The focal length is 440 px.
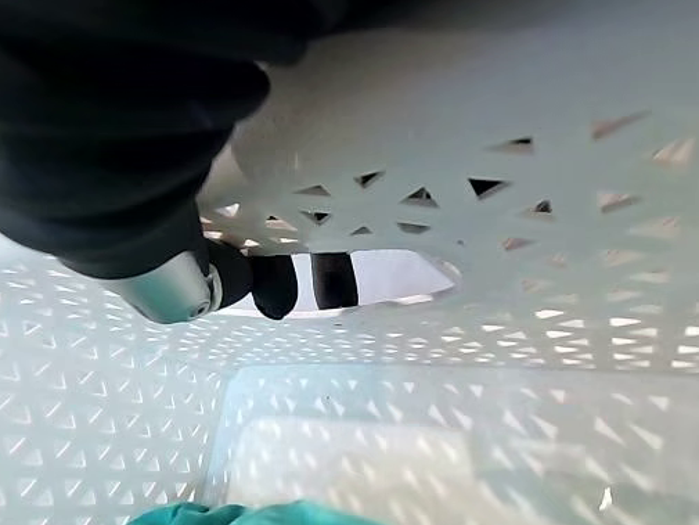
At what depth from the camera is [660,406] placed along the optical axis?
162 mm

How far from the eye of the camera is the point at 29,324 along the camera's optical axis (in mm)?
183

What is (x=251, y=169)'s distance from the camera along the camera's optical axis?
0.08 metres

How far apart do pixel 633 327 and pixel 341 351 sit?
0.439 ft

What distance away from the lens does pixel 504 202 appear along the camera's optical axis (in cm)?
7.5

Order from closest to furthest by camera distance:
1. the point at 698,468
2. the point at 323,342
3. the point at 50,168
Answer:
the point at 50,168
the point at 698,468
the point at 323,342

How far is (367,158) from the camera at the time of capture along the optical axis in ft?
0.23

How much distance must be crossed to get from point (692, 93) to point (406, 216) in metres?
0.04

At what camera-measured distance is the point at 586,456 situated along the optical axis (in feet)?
0.57

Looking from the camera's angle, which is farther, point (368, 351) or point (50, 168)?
point (368, 351)

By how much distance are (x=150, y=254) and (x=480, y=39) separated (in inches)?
2.10

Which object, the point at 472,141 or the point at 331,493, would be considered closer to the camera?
the point at 472,141

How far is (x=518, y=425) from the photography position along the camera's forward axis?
19.0cm

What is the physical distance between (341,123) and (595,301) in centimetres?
8.2

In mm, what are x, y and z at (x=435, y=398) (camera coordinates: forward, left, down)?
(212, -42, 67)

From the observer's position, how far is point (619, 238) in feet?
0.26

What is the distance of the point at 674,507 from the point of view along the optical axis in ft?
0.51

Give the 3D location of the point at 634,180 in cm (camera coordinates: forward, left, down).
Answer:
(6.5, -4.1, -1.2)

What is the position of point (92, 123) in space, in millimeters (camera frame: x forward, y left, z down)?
(46, 27, -14)

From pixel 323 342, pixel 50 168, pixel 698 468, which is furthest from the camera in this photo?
pixel 323 342

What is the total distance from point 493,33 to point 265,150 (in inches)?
1.53

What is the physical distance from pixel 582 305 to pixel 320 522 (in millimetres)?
137

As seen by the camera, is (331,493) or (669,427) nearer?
(669,427)
